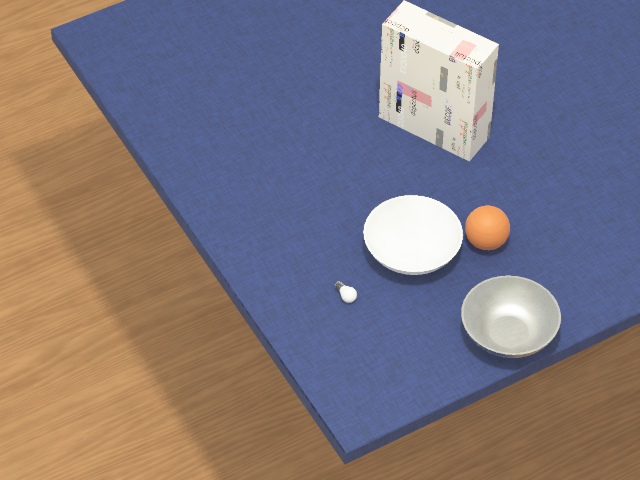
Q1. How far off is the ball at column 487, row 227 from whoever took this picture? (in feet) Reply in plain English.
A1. The distance between the lens and the ball at column 487, row 227 is 10.4 feet.

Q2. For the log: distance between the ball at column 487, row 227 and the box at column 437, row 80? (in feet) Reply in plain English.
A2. Straight-line distance, the ball at column 487, row 227 to the box at column 437, row 80: 0.8 feet.

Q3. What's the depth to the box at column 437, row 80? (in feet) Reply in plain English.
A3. Seen from the camera, the box at column 437, row 80 lies at a depth of 10.7 feet.

